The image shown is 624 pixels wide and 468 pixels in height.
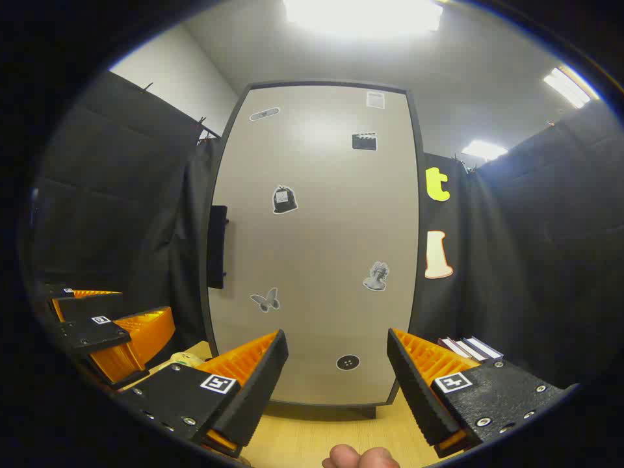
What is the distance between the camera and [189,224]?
1067 mm

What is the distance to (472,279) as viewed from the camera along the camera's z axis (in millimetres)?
765

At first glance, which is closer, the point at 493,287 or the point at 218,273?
the point at 218,273

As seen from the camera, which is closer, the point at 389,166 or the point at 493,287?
the point at 389,166

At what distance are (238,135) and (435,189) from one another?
4.193 ft

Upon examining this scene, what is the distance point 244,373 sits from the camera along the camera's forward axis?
0.278 ft

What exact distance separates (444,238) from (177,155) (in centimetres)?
177.0

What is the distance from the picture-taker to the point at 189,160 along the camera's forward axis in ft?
3.89

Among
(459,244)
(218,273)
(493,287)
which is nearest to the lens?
(218,273)

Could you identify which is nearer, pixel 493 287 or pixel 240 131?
pixel 240 131

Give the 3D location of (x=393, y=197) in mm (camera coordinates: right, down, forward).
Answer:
(135, -69, 325)

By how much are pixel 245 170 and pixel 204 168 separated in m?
1.11

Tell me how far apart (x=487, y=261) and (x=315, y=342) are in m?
0.89

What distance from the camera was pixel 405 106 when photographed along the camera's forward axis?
1.116 feet

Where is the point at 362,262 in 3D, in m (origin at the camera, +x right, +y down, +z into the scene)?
(0.080, 0.053, 0.324)

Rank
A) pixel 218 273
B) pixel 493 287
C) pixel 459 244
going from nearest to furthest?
pixel 218 273, pixel 493 287, pixel 459 244

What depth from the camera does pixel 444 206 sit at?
3.536 ft

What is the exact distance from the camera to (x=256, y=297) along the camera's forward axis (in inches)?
13.36

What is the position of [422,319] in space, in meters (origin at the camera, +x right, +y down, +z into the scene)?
(0.590, 0.531, 0.931)

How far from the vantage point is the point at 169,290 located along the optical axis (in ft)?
2.99

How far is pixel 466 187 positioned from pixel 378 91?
0.93 meters

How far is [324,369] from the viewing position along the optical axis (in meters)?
0.32

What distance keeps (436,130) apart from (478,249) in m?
1.52
